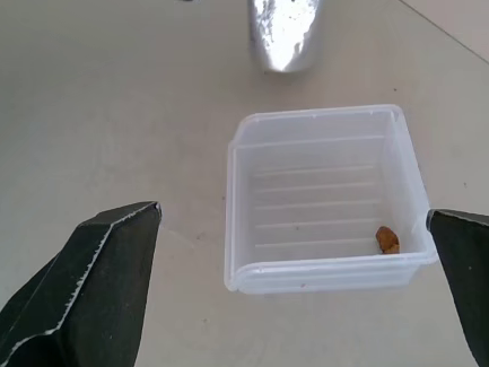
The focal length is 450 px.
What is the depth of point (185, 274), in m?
0.255
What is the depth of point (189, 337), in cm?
23.5
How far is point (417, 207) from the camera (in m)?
0.247
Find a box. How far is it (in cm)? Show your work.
Location: (276, 244)
Edges: (226, 206), (426, 193)
Apparent size = √((426 − 226)² + (206 − 193)²) = 200 px
True size ≈ 11.3 cm
Depth = focal length × true size / apparent size = 450 × 11.3 / 200 = 25.4 cm
